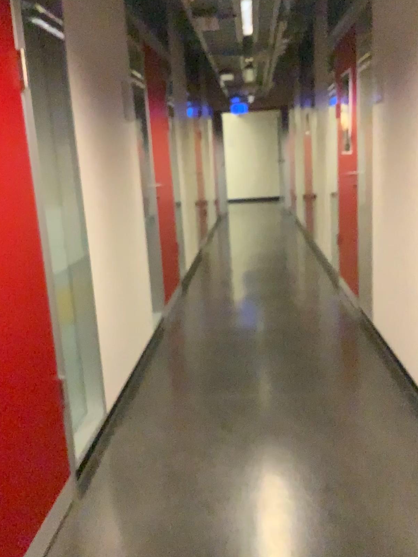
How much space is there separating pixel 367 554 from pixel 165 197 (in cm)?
326

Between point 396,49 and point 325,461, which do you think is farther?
point 396,49

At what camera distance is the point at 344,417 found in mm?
2621

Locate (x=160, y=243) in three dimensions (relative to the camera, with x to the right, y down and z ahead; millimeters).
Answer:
(-379, -266, 4338)

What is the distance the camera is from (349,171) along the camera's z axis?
14.3ft

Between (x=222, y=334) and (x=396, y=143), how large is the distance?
1742mm

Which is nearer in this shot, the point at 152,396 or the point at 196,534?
the point at 196,534

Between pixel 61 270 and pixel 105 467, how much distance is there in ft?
2.78

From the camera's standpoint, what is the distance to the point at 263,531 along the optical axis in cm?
189

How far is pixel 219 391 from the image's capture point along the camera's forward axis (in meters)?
3.00

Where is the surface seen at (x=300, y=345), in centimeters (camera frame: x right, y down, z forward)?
(59, 43, 361)

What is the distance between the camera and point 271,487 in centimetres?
212

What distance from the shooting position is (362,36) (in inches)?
144

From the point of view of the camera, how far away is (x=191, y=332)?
3994 mm

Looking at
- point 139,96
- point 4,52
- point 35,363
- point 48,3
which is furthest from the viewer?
point 139,96

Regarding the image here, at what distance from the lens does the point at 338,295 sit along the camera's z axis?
4.69 metres

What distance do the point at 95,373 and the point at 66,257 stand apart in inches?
22.4

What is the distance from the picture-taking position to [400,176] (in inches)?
109

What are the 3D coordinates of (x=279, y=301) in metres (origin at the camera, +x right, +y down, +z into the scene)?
(0.58, 0.19, 4.64)

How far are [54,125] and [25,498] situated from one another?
1389mm

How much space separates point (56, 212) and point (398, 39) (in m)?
1.83

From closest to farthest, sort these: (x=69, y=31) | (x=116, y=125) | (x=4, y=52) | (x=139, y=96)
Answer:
(x=4, y=52) < (x=69, y=31) < (x=116, y=125) < (x=139, y=96)

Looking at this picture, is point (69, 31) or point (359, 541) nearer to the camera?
point (359, 541)
